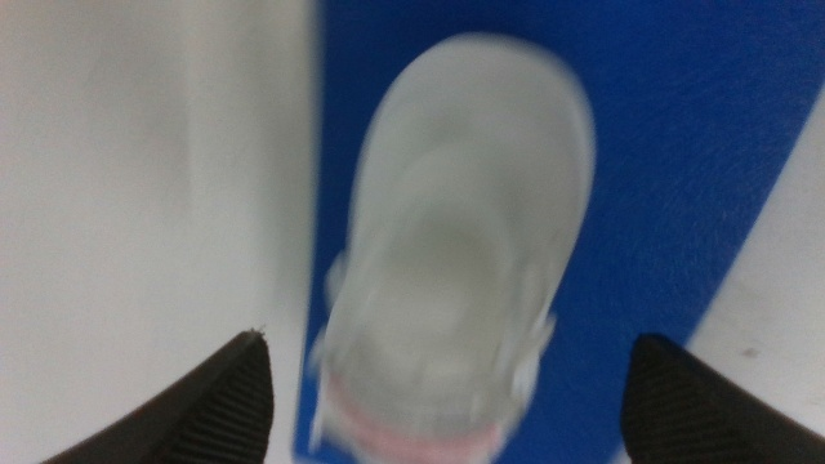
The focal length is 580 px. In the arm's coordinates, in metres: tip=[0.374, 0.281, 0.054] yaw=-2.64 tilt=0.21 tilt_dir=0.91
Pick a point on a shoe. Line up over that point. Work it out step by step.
Shoe: pixel (450, 245)
Going straight down, the gripper lands at: (464, 288)
Offset right in the image ≈ -0.004 m
Offset up in the image ≈ 0.013 m
Image right, in the arm's axes = (cos(yaw), sin(yaw)) = (cos(-2.64), sin(-2.64)) = (-0.877, -0.481)
Image up, in the arm's axes = (-sin(yaw), cos(yaw)) = (0.481, -0.877)
Move = offset right × image right + offset up × image up = -0.004 × (-0.877, -0.481) + 0.013 × (0.481, -0.877) = (0.010, -0.009) m
Target = tip + move = (0.374, 0.281) + (0.010, -0.009) = (0.384, 0.272) m
Length of the move = √(0.010² + (-0.009)²) = 0.013 m
Lined up already (within 0.02 m)? 0.013 < 0.02, so yes
